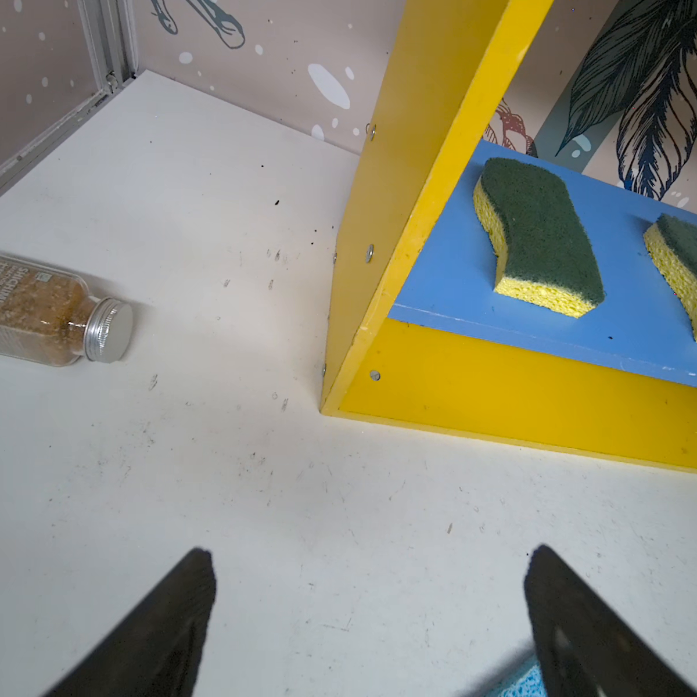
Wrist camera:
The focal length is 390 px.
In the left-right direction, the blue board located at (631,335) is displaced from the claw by 7.1 inches to the right.
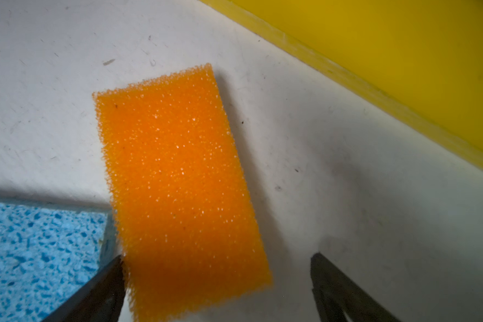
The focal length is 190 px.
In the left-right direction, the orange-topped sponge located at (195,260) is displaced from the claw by 0.4 inches to the left.
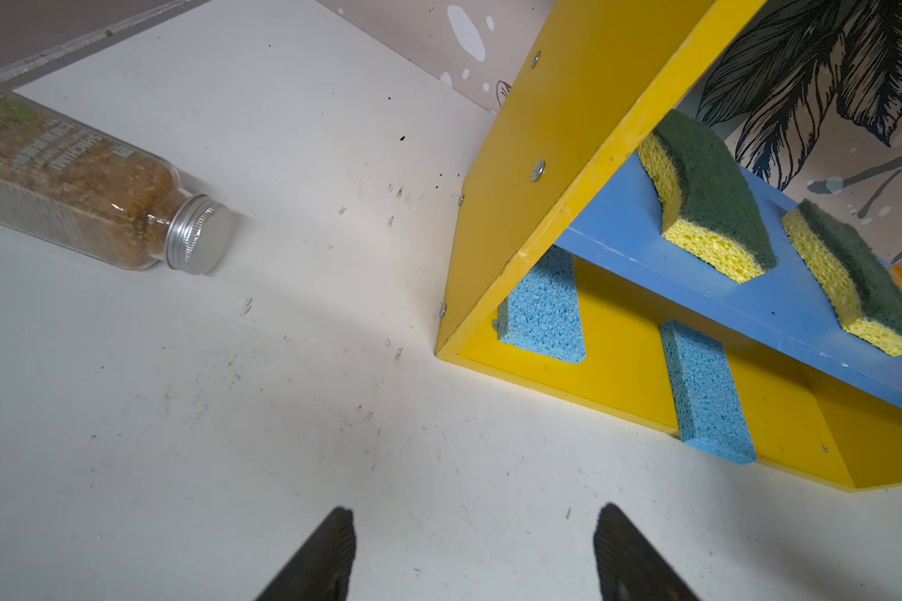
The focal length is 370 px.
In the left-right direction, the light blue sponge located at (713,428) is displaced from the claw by 8.6 inches to the right.
